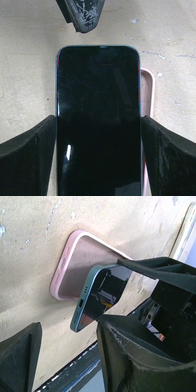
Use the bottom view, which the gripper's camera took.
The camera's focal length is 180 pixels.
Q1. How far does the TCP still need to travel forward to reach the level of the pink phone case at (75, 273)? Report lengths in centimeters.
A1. 7 cm

